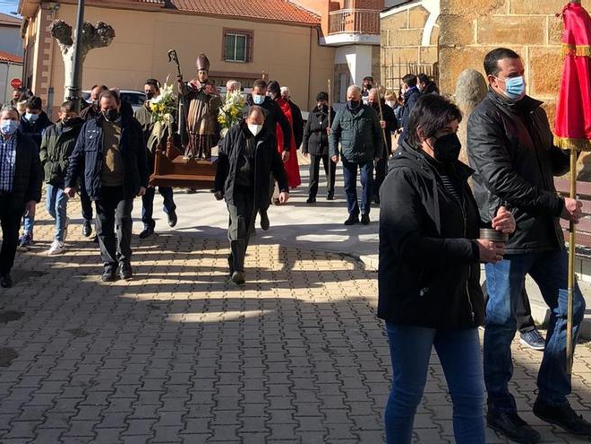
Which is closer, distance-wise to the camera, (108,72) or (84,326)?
(84,326)

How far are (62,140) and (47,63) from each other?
28.0 m

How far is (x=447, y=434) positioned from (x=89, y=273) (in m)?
5.47

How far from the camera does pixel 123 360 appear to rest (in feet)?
19.5

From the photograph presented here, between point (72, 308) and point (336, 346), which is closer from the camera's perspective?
point (336, 346)

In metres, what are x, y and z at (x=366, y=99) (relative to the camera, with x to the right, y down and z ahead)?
(1.11, -1.91, 12.66)

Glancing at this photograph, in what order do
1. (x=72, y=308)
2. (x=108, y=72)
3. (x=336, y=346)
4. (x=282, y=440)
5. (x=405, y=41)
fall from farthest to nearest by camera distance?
(x=108, y=72) → (x=405, y=41) → (x=72, y=308) → (x=336, y=346) → (x=282, y=440)

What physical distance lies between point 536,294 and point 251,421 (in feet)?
11.5

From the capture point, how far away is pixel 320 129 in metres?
13.8

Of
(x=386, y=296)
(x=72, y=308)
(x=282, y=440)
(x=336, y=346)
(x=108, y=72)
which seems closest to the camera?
(x=386, y=296)

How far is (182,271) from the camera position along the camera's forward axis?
9.08m

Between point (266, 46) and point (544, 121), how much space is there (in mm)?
35579

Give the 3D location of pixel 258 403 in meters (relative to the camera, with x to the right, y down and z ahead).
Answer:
(-0.23, 1.11, 5.01)

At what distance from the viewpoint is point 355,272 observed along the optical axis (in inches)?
357

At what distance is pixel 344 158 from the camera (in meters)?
11.5

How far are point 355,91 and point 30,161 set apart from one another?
16.7 ft

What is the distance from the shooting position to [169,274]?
8.91m

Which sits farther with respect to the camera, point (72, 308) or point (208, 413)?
point (72, 308)

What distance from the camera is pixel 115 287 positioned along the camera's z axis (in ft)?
27.4

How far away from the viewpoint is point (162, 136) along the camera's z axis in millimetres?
11919

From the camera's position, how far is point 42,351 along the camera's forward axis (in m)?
6.20

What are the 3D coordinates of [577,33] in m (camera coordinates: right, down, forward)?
(1.68, -1.12, 4.83)

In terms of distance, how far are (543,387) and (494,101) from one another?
1600 mm
